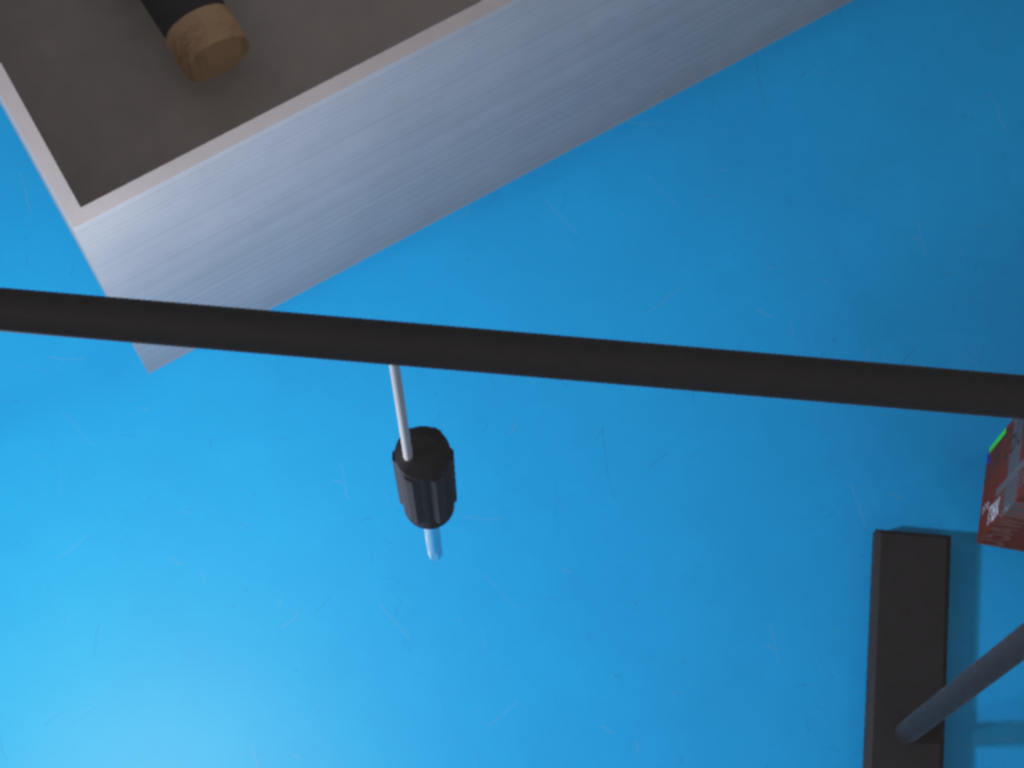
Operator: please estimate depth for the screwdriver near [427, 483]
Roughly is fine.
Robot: approximately 53 cm
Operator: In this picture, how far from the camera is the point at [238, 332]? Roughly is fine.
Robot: approximately 44 cm
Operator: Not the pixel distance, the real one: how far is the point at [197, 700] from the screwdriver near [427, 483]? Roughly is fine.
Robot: approximately 38 cm
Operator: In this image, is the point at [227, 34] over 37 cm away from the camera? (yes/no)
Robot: yes
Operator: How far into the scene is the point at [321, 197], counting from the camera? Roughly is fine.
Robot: approximately 85 cm
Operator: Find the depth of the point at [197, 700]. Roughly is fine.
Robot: approximately 88 cm
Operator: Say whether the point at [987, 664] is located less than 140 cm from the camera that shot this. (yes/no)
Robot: yes
